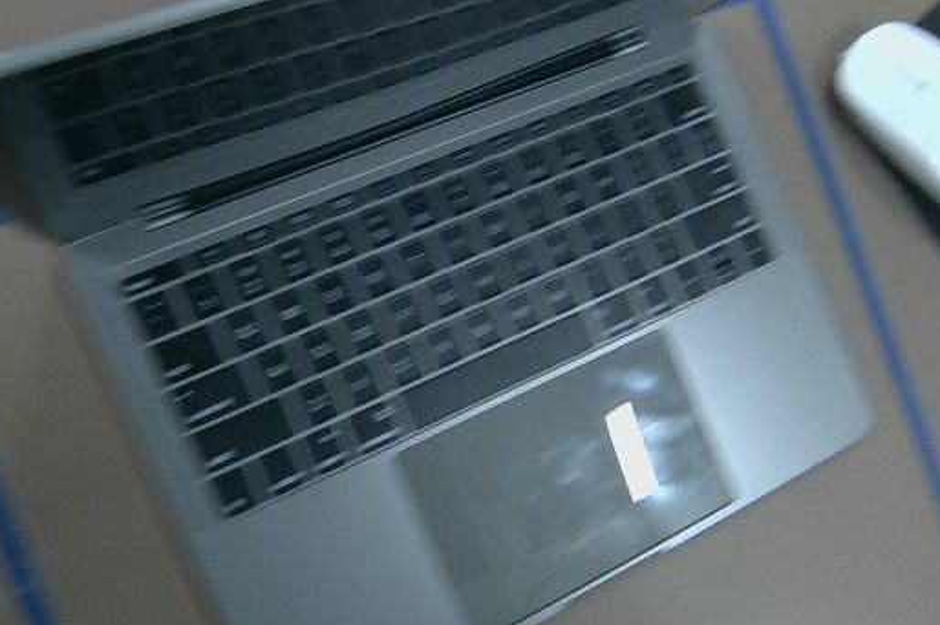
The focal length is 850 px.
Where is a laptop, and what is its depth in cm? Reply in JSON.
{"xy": [458, 315], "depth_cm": 36.1}
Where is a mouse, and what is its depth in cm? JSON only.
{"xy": [909, 90], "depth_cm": 41.2}
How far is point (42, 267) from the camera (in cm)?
32.5
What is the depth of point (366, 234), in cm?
35.4
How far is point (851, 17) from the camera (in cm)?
43.3
